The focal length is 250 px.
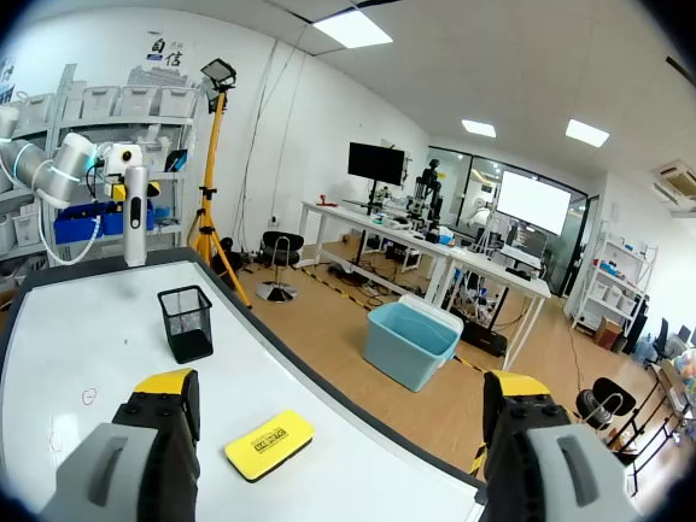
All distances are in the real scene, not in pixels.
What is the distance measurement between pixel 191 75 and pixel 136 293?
2.290 m

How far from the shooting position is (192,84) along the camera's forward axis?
1.458 metres

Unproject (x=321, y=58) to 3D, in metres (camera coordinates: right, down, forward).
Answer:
(-0.321, -2.619, 2.499)

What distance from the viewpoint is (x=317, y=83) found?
267.8cm

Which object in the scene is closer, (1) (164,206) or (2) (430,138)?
(1) (164,206)

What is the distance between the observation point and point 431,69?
7.479ft

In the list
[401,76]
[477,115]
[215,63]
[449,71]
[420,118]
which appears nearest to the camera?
[215,63]

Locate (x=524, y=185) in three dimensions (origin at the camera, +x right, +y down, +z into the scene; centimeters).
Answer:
(139.6, -60.5, 159.5)

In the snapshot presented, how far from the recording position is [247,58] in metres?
1.876

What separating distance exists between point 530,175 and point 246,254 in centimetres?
559.5

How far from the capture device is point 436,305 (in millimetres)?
1891

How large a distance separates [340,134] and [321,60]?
1.144 metres

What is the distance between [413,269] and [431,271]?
0.283 m

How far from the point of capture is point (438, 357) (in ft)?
3.985

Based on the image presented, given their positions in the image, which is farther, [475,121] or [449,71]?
[475,121]

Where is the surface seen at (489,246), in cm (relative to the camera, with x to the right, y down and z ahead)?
(154.9, -16.3, 248.4)

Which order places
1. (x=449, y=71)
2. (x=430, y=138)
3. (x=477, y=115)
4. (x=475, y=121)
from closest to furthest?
(x=449, y=71)
(x=477, y=115)
(x=475, y=121)
(x=430, y=138)

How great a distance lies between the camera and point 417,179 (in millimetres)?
3576

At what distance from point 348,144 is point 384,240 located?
5.409 ft

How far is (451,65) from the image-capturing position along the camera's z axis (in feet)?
6.652

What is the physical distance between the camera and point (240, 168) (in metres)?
2.405

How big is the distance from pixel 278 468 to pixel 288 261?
183.2cm

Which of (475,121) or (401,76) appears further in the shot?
(475,121)
